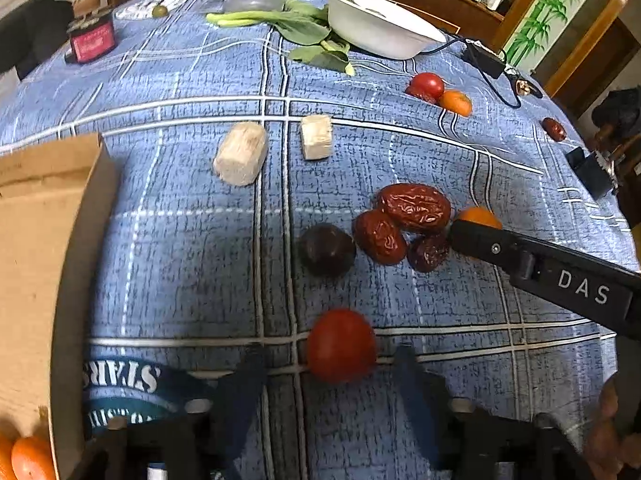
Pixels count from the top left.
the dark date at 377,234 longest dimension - 3.1 cm.
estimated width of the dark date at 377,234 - 2.1 cm.
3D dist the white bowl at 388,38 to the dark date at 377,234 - 23.0 cm.
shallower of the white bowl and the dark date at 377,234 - The dark date.
